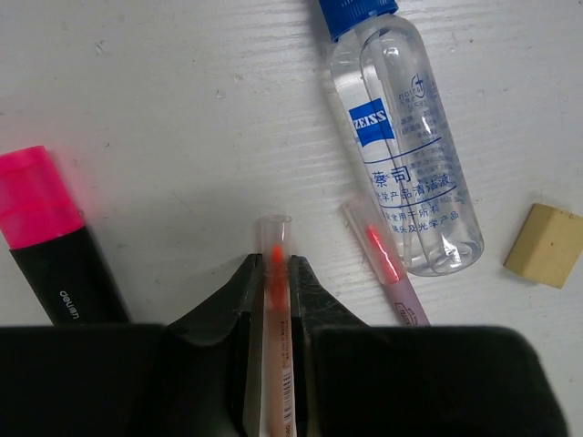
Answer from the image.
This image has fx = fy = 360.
(1) What is the distance between the camera and pixel (65, 155)?
a. 274 mm
b. 134 mm
c. 1142 mm
d. 559 mm
Solution: b. 134 mm
(2) distance from camera to pixel (86, 289)?
a. 135 mm
b. 75 mm
c. 42 mm
d. 23 mm
Solution: a. 135 mm
(3) nearer the camera? pixel (439, 194) or pixel (275, 297)
a. pixel (439, 194)
b. pixel (275, 297)
Solution: a. pixel (439, 194)
(4) Estimate the distance that separates pixel (86, 289) and pixel (238, 296).
a. 109 mm
b. 74 mm
Solution: b. 74 mm
(5) Of pixel (238, 296) and pixel (203, 124), which lies nearer to the camera?
a. pixel (238, 296)
b. pixel (203, 124)
Solution: a. pixel (238, 296)
(6) distance from camera to pixel (46, 141)?
a. 132 mm
b. 24 mm
c. 42 mm
d. 75 mm
Solution: a. 132 mm
(7) What's the 3D distance pixel (439, 194) to pixel (46, 141)?
a. 145 mm
b. 40 mm
c. 76 mm
Solution: a. 145 mm
